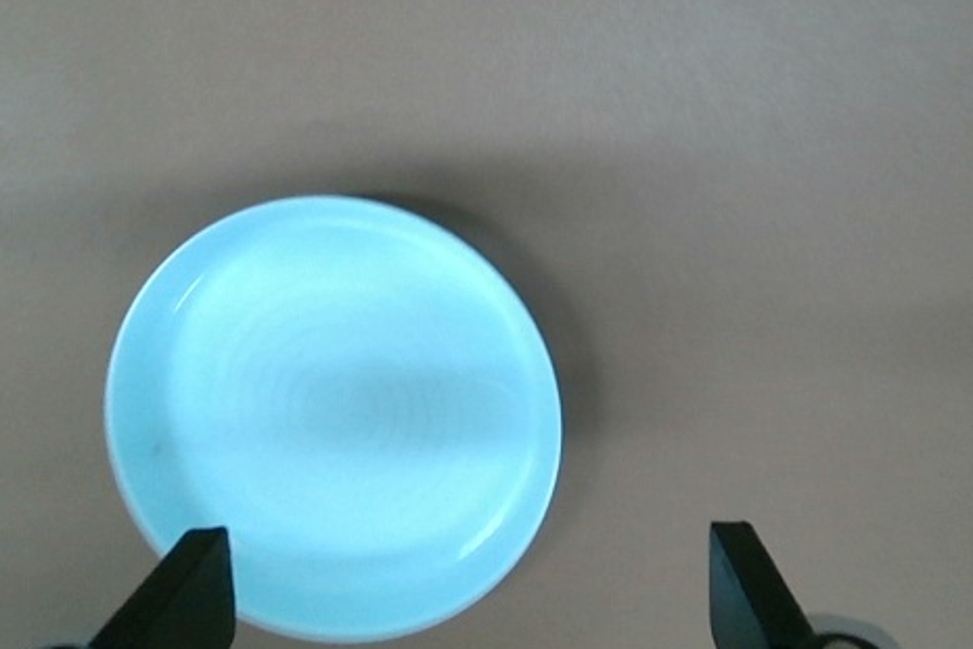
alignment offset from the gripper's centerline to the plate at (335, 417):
Left 6.7cm and down 3.4cm.
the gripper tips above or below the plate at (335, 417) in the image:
Below.
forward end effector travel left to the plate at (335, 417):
17.5cm.
